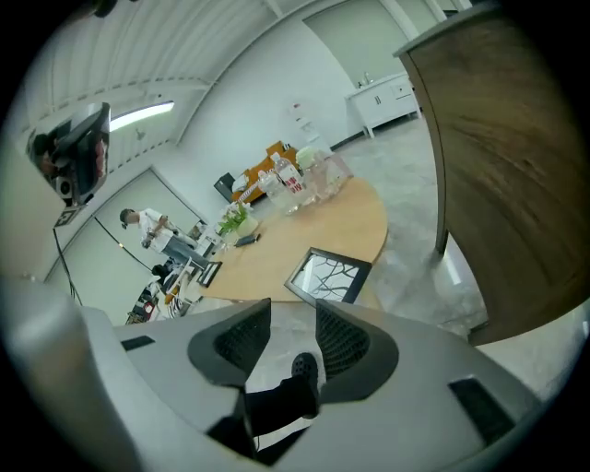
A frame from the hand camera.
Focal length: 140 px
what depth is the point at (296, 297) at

Approx. 0.27 metres

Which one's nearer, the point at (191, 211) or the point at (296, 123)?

The point at (296, 123)

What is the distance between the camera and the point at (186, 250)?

Approx. 1.72 metres

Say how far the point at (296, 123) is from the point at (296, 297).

Approx. 3.08 metres

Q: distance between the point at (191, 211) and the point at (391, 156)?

Approx. 4.17 metres

